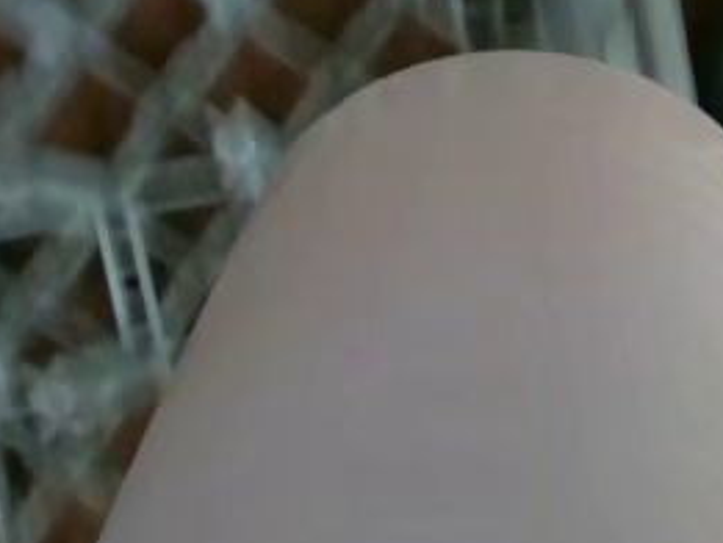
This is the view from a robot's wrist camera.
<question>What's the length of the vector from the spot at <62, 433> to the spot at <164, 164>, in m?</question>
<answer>About 0.093m apart.</answer>
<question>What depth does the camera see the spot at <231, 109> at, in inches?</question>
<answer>Roughly 12.2in.</answer>
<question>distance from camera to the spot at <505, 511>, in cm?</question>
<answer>6.4cm or so.</answer>
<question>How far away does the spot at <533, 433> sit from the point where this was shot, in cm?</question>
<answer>Somewhere near 6.7cm.</answer>
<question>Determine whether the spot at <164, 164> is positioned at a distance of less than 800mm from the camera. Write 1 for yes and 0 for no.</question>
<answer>1</answer>
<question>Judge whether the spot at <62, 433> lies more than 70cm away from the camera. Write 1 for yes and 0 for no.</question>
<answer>0</answer>
